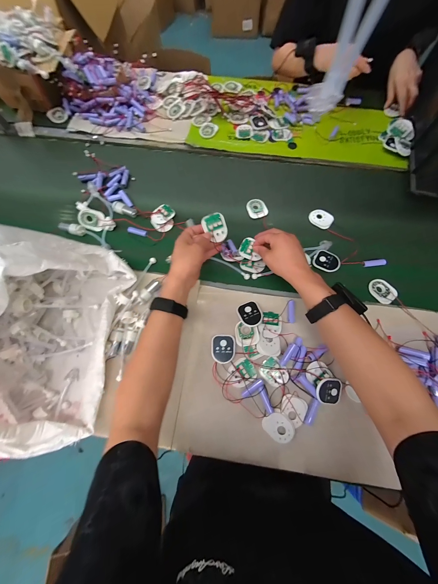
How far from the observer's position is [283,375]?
0.434 metres

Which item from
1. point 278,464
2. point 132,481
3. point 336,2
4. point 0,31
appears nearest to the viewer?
point 132,481

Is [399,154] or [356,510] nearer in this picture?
[356,510]

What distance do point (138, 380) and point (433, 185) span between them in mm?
830

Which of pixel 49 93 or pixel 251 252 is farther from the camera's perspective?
pixel 49 93

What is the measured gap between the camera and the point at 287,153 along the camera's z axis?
0.634m

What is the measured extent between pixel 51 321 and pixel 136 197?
389mm

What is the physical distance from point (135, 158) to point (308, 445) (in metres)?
0.838

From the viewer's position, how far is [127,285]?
1.507ft

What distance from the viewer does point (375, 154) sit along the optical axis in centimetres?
61.3

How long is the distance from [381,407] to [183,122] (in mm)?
858

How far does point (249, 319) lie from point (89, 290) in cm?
37.4

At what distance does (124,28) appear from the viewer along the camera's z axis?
1.465 m

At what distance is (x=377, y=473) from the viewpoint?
1.250ft

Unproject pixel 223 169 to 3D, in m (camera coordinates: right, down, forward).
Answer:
(0.014, -0.372, 0.644)

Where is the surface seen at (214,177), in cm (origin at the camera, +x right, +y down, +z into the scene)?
(-1.3, -35.0, 64.9)

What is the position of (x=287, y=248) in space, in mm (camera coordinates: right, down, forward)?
(132, -84, 405)

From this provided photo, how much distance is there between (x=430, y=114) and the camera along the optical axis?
0.583 metres

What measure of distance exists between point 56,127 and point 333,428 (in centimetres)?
112.7

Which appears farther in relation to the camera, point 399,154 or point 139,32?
point 139,32

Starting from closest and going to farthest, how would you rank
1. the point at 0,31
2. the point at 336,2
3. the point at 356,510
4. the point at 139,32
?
the point at 356,510 < the point at 0,31 < the point at 336,2 < the point at 139,32

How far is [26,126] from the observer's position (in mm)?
698

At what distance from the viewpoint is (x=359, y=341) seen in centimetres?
32.6
